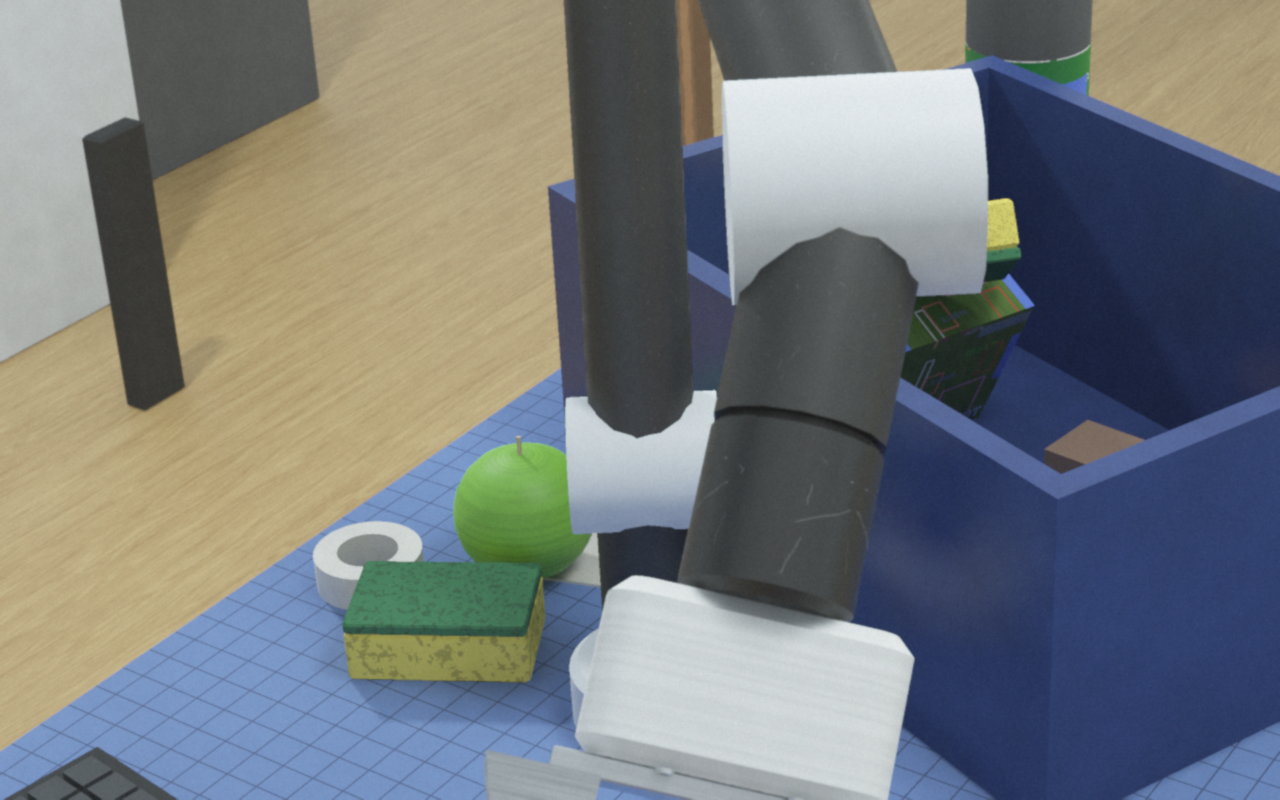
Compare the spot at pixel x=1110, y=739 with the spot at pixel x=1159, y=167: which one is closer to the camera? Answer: the spot at pixel x=1110, y=739
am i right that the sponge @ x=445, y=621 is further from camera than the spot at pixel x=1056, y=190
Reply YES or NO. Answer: NO
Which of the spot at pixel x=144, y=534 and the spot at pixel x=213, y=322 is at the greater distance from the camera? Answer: the spot at pixel x=213, y=322
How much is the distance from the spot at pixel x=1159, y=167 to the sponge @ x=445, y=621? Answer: 0.45 metres
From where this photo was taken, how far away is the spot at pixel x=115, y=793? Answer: 1.08 metres
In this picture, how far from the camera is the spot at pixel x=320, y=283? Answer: 3.27 metres
